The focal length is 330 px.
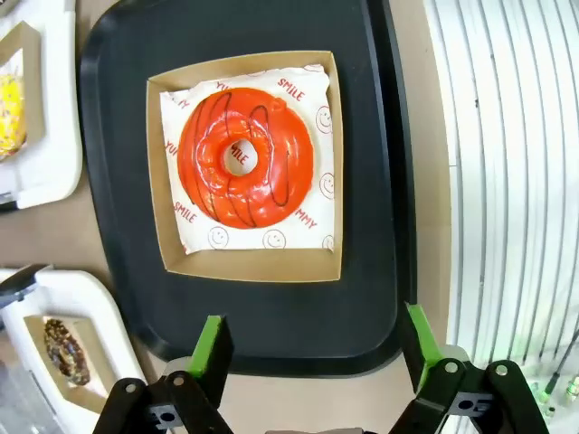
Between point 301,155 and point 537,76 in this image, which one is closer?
point 301,155

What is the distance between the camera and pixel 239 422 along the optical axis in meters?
0.32

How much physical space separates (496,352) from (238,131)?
1.425ft

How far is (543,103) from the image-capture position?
0.973 feet

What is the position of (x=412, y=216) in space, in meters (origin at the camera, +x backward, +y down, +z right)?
(-0.213, -0.012, 0.079)

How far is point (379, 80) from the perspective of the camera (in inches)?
8.02

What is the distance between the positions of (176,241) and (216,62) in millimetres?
145

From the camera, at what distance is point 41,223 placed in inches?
11.90

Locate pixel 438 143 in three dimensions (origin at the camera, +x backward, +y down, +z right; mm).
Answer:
(-209, -64, 100)

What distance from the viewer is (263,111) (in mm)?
195

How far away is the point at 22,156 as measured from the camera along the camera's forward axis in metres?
0.27

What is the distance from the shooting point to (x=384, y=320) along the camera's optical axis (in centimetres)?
25.2

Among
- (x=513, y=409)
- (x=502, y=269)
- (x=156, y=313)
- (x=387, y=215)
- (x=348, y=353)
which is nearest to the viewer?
(x=513, y=409)

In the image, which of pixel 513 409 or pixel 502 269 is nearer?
pixel 513 409

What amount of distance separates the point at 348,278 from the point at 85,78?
0.961ft

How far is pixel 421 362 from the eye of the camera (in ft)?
0.34

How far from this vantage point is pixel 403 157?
0.681 feet

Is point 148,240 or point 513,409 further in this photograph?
point 148,240

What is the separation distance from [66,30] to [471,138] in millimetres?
453

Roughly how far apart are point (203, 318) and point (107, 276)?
11.7cm

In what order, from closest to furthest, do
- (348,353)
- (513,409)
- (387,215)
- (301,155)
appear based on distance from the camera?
(513,409)
(301,155)
(387,215)
(348,353)

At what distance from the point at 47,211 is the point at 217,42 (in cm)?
26.4

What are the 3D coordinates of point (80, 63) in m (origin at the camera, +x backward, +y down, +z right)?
(-0.224, -0.156, -0.197)
